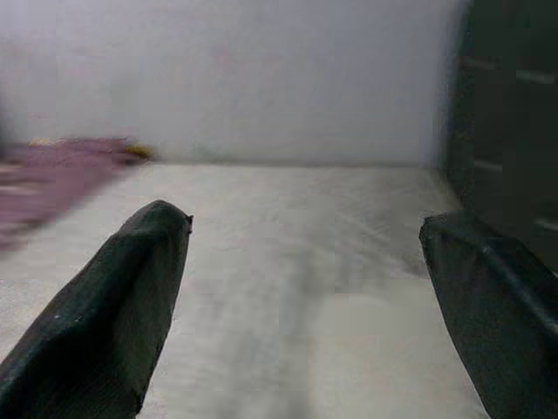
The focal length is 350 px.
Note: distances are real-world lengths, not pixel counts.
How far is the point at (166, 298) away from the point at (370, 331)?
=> My estimate is 362 mm.
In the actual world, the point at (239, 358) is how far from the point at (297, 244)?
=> Around 317 mm.
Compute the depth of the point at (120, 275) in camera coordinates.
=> I'd say 64 mm.
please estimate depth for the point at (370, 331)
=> It's about 401 mm away.
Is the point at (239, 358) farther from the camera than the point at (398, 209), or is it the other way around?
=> The point at (398, 209) sits farther back.
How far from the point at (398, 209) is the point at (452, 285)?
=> Around 865 mm, point to point.
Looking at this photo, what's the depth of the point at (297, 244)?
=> 807 mm, roughly.
